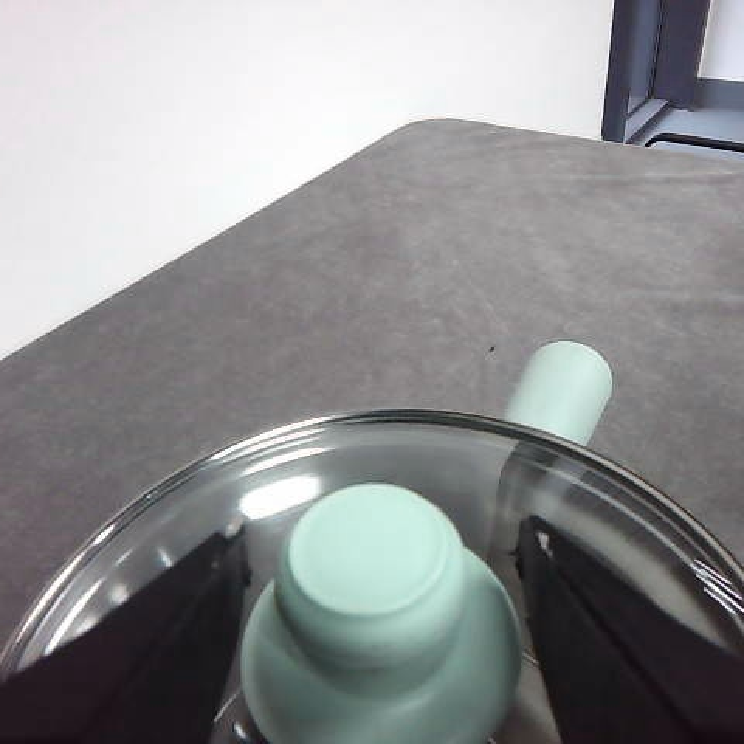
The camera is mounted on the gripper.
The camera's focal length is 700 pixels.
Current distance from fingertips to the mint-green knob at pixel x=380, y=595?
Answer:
1.6 cm, roughly.
